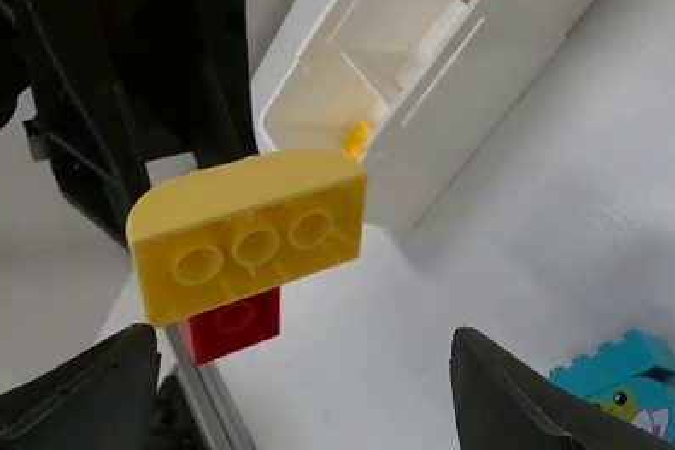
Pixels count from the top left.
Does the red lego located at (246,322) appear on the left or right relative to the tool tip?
left
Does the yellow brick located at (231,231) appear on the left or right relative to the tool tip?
left
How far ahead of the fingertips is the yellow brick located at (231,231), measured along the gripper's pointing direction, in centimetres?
approximately 2.9 cm
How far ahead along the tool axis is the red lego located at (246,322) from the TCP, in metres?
approximately 0.040 m
